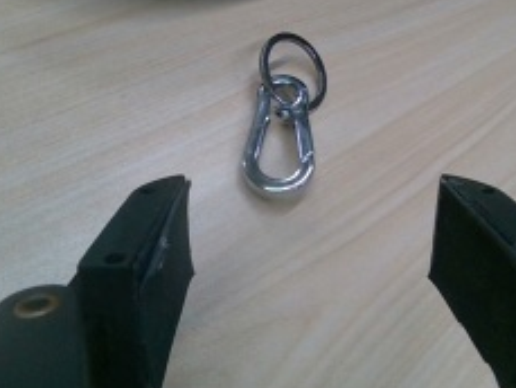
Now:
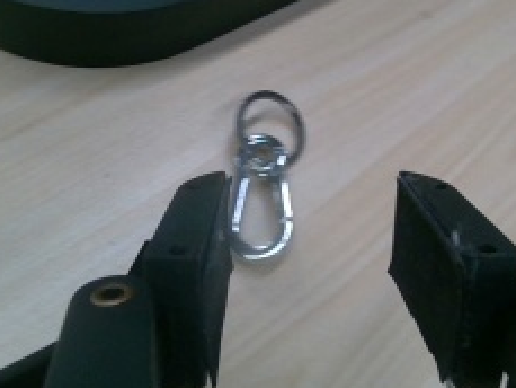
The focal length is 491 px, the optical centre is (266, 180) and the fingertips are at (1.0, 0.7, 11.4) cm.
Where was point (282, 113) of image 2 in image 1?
[305, 60]
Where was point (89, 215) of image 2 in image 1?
[101, 133]
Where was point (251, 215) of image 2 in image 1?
[269, 151]
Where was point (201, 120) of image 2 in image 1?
[223, 58]
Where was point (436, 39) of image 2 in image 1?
[454, 17]
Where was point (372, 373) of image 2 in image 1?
[390, 321]
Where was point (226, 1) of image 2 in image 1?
out of view
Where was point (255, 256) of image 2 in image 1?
[275, 188]
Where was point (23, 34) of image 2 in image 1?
out of view
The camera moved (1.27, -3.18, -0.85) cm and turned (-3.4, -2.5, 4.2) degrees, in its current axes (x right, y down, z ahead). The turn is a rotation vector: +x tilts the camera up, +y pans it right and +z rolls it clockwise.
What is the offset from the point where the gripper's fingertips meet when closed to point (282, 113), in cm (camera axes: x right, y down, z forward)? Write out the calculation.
In image 1: (305, 60)
Lens distortion: small
Corrected for the turn = (305, 60) rotated by (3.4, 2.5, -4.2) degrees = (317, 25)
Parallax in y = 25 - 113 = -88 px
Pixels from centre = 25 - 180 = -155 px
Depth = (focal length * move down - pixels from centre * move ahead) / parallax = (491 * (-3.18) - (-155) * (-0.85)) / (-88) = (-1561.38 - 131.75) / (-88) = -1693.13 / (-88) = 19.2 cm
Right of the camera = (x - centre x) * depth / focal length = (282 - 266) * 19.2 / 491 = 0.6 cm
Down from the camera = (y - centre y) * depth / focal length = (113 - 180) * 19.2 / 491 = -2.6 cm
From the fingertips = (right, down, depth) - fingertips = (0.6, -2.6, 19.2) - (1.0, 0.7, 11.4) = (-0.4, -3.3, 7.8) cm
If I closed now, would that point be between the fingertips? no
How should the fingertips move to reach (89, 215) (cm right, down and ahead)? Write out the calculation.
In image 1: (101, 133)
Lens distortion: small
Corrected for the turn = (101, 133) rotated by (3.4, 2.5, -4.2) degrees = (119, 116)
Parallax in y = 116 - 215 = -99 px
Pixels from centre = 116 - 180 = -64 px
Depth = (focal length * move down - pixels from centre * move ahead) / parallax = (491 * (-3.18) - (-64) * (-0.85)) / (-99) = (-1561.38 - 54.4) / (-99) = -1615.78 / (-99) = 16.3 cm
Right of the camera = (x - centre x) * depth / focal length = (89 - 266) * 16.3 / 491 = -5.9 cm
Down from the camera = (y - centre y) * depth / focal length = (215 - 180) * 16.3 / 491 = 1.2 cm
From the fingertips = (right, down, depth) - fingertips = (-5.9, 1.2, 16.3) - (1.0, 0.7, 11.4) = (-6.9, 0.5, 4.9) cm
If I closed now, would that point be between the fingertips? no
